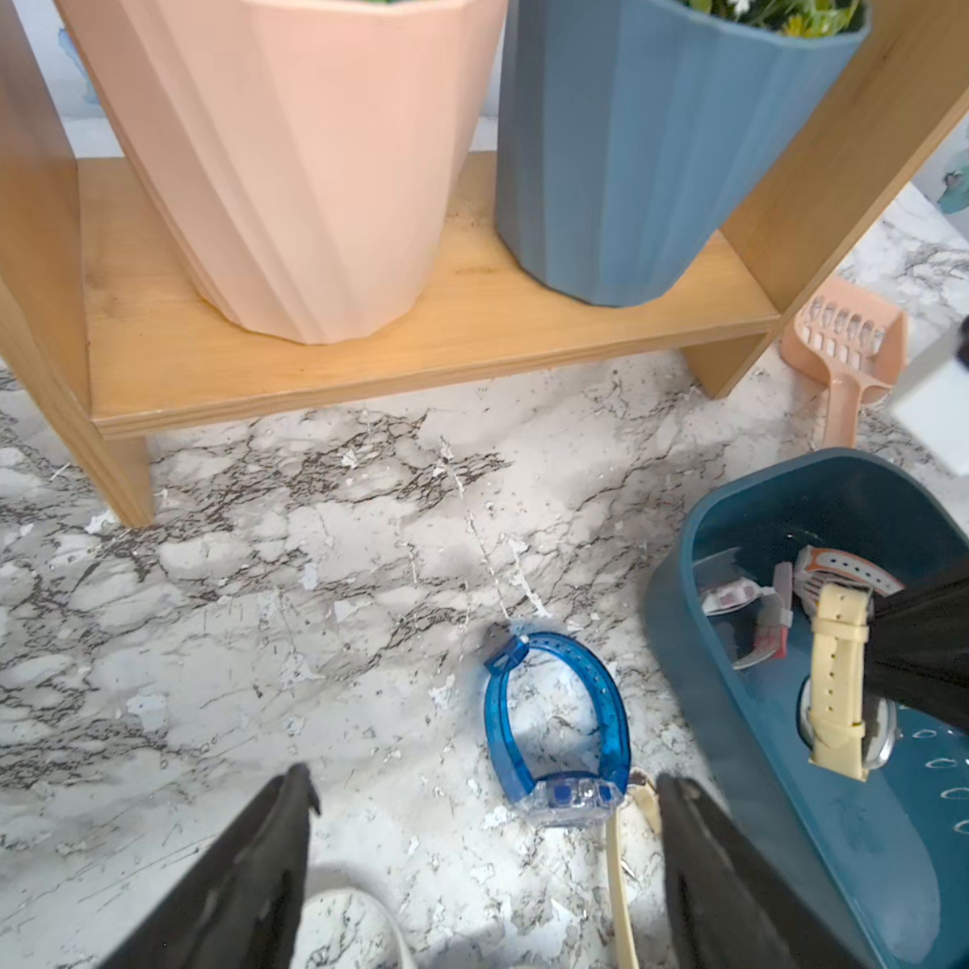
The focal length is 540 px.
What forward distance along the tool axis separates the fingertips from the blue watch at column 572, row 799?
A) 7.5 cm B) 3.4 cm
A

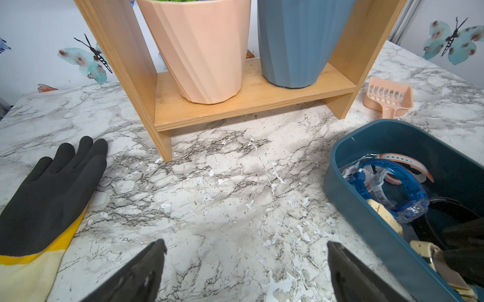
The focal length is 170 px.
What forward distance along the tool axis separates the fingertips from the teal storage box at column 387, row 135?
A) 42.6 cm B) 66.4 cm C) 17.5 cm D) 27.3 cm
C

